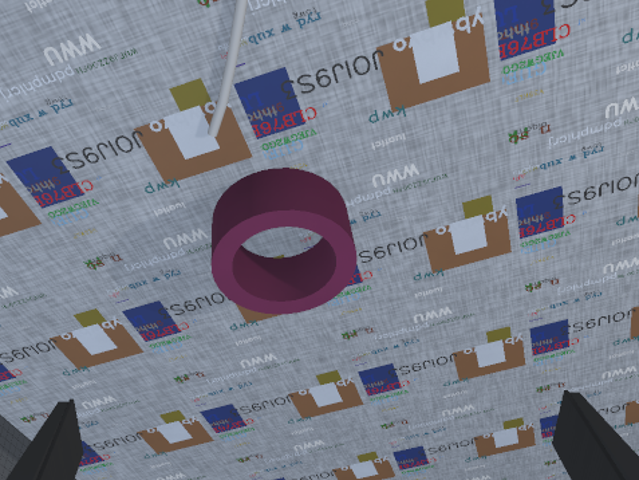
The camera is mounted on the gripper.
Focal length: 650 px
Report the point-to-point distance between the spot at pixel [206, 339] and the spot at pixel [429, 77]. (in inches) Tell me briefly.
Somewhere around 12 inches.

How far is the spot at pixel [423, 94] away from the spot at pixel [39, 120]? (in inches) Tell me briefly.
Roughly 10 inches in a straight line.

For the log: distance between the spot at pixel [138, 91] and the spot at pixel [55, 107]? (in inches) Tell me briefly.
About 2 inches, straight-line.

